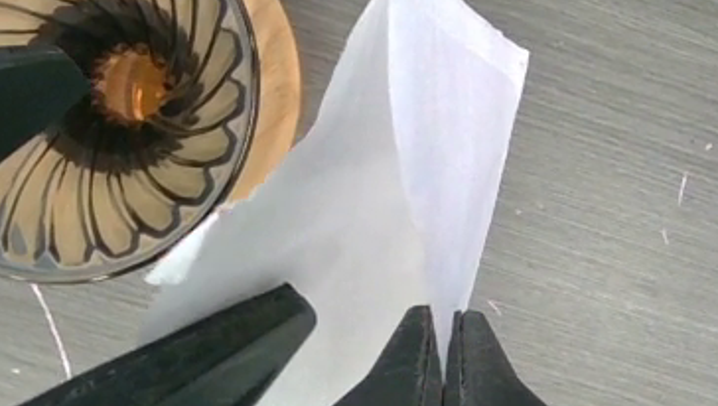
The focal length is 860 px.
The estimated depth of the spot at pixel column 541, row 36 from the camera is 420 mm.
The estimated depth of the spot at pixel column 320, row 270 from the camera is 159 mm.
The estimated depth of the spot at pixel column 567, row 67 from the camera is 420 mm.
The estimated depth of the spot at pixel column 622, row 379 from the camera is 435 mm.
